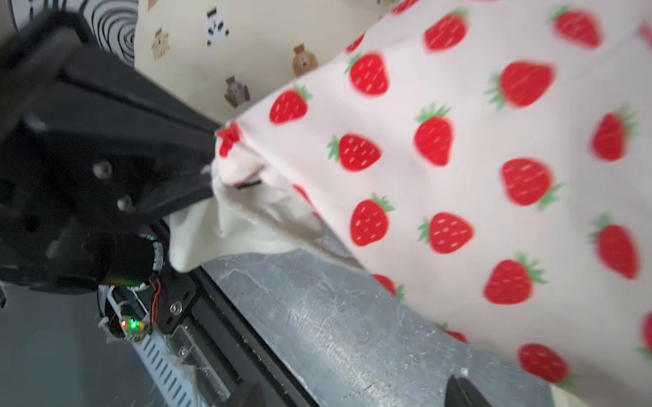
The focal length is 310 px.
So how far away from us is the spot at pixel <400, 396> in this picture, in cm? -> 26.2
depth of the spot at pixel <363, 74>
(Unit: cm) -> 13.0
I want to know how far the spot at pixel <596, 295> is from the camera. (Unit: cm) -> 8.9
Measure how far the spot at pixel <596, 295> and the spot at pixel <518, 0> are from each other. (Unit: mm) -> 104
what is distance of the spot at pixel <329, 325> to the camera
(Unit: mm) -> 312
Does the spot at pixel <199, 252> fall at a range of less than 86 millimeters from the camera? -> No.
